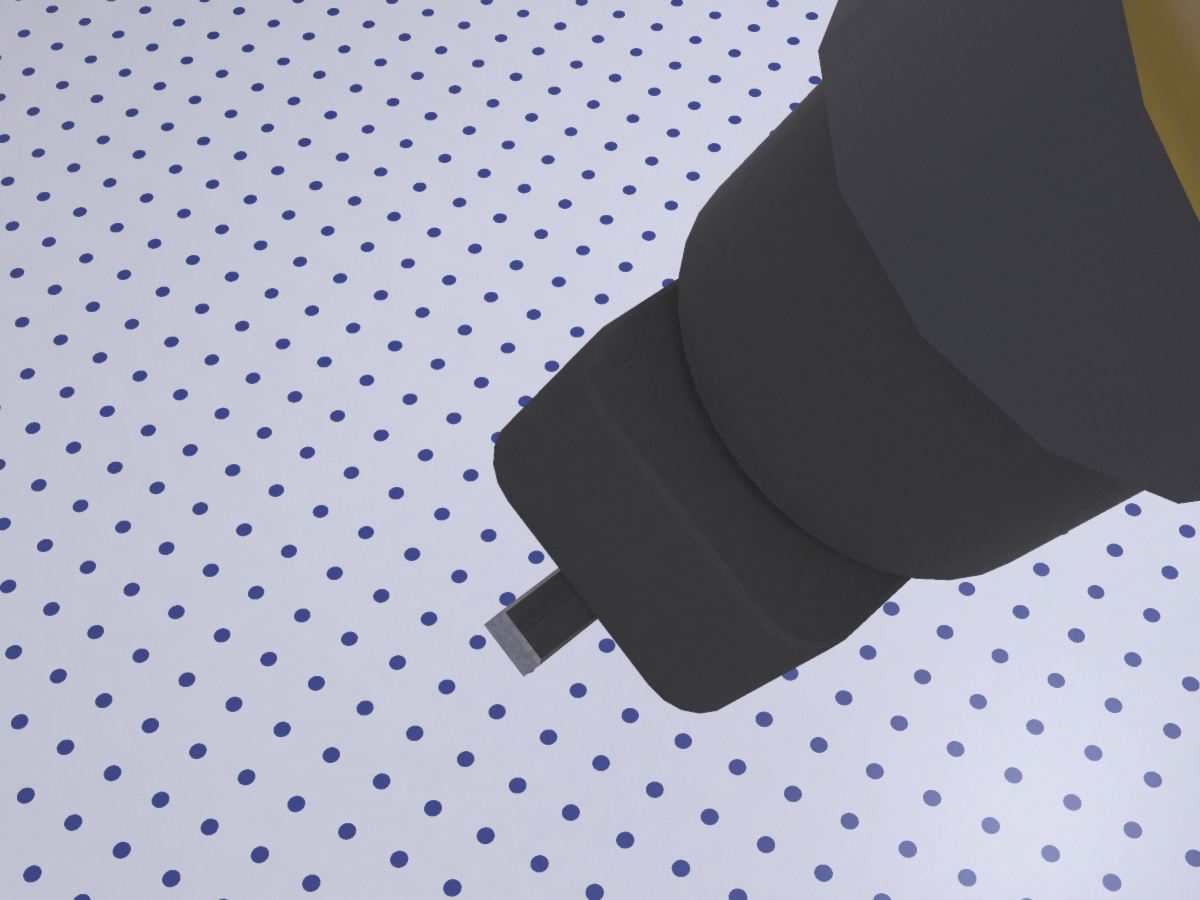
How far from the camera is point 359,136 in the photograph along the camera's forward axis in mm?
2132

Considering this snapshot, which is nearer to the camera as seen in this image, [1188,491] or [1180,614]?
[1188,491]

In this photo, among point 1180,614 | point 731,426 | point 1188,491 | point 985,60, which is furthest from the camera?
point 1180,614

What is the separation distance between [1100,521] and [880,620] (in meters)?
0.26

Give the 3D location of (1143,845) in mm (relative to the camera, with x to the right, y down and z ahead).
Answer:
(489, 356, 1536)

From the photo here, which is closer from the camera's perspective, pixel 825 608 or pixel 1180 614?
pixel 825 608

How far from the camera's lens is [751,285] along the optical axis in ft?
0.65

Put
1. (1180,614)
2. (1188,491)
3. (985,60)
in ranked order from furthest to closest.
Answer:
1. (1180,614)
2. (1188,491)
3. (985,60)

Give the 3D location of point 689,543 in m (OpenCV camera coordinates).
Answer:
(0.011, 0.011, 0.206)

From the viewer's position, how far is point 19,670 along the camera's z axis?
167.5 centimetres

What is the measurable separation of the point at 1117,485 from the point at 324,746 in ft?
4.88

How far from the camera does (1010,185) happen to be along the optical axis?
15.5 centimetres

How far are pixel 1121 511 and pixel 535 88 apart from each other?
915 mm

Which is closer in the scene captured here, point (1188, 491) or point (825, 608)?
point (1188, 491)

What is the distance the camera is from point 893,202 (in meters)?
0.17

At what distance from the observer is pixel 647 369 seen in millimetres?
211

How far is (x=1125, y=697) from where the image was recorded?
1627 mm

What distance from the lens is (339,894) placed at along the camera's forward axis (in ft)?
5.01

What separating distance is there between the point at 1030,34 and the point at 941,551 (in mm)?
75

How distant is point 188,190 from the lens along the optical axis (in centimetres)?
208.1

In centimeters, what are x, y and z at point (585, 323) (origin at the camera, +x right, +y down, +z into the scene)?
(-1.6, -14.3, 193.3)

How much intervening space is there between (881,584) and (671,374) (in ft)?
0.12

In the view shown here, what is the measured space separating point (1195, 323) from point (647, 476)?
0.07 metres
